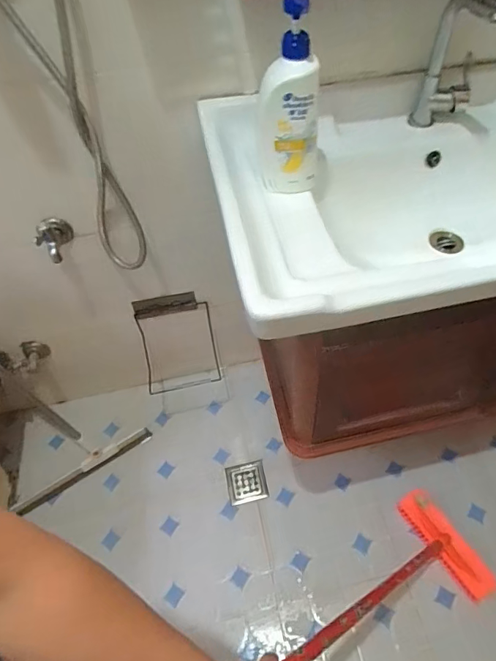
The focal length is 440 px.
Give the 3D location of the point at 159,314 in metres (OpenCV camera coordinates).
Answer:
(-0.226, -0.041, 1.154)

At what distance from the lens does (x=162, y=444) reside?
4.153ft

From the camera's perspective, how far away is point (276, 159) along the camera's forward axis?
2.113 feet

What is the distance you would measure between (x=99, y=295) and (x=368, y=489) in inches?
32.46

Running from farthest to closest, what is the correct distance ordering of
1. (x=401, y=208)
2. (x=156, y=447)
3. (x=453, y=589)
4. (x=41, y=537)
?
(x=156, y=447) > (x=453, y=589) > (x=401, y=208) > (x=41, y=537)

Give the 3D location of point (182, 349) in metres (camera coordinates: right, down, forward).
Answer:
(-0.184, 0.055, 1.282)

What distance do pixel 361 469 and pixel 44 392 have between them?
89.3cm

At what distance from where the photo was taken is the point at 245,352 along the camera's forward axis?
134.1cm

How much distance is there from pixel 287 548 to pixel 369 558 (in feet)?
0.64

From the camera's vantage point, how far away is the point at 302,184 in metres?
0.67

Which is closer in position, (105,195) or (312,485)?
(105,195)

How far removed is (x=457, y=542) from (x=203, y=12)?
1157 mm

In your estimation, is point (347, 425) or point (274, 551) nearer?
point (347, 425)

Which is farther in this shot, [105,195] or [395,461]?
[395,461]

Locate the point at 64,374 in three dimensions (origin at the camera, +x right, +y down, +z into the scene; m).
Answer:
(-0.494, 0.117, 1.244)

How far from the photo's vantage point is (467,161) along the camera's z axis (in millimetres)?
778

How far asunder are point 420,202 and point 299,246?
0.858ft

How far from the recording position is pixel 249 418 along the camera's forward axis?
127.3 centimetres

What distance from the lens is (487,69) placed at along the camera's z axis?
801mm

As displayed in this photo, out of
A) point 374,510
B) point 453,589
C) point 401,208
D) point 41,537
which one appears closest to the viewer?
point 41,537

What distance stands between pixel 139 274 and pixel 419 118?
0.68m

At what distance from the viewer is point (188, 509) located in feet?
3.80

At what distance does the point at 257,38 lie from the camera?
69.1cm
